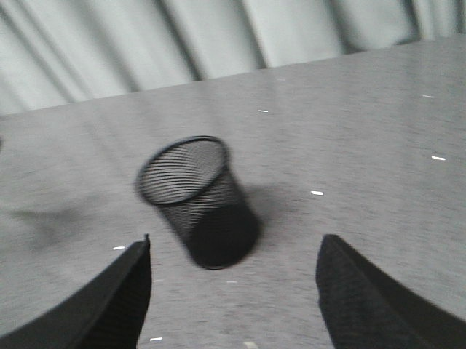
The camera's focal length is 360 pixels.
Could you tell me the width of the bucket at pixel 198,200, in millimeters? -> 70
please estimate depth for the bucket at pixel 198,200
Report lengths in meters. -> 0.282
